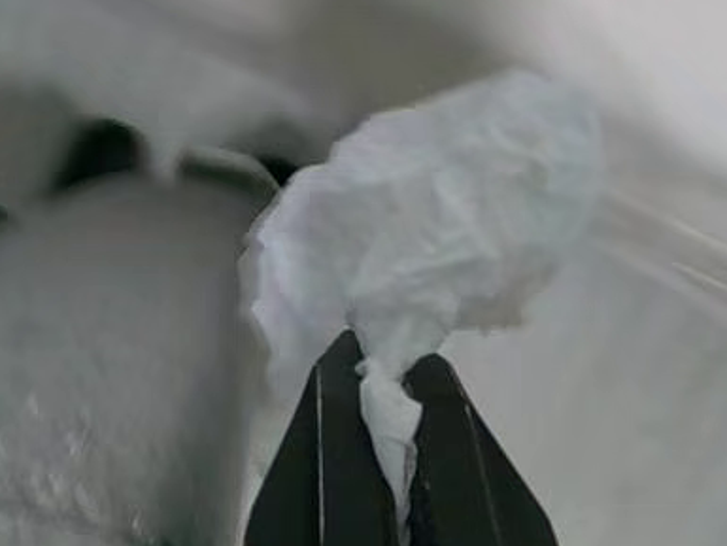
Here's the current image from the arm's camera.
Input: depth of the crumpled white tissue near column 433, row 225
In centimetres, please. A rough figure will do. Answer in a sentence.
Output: Relative to the camera, the crumpled white tissue near column 433, row 225 sits at a depth of 10 centimetres.
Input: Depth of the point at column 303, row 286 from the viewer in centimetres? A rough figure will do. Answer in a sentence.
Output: Looking through the camera, the point at column 303, row 286 is about 10 centimetres away.
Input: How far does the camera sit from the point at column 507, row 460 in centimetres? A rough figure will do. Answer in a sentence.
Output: The distance from the camera to the point at column 507, row 460 is 8 centimetres.
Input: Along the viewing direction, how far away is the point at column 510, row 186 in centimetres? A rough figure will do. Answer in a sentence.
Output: In this image, the depth of the point at column 510, row 186 is roughly 10 centimetres.
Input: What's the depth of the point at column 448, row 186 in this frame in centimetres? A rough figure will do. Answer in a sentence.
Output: Measured from the camera, the point at column 448, row 186 is 10 centimetres away.
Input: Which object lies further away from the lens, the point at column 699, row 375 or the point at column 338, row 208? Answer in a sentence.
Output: Of the two, the point at column 699, row 375 and the point at column 338, row 208, the farther is the point at column 699, row 375.
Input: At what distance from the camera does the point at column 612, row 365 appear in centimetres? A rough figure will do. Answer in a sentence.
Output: The camera sees the point at column 612, row 365 at a depth of 60 centimetres.
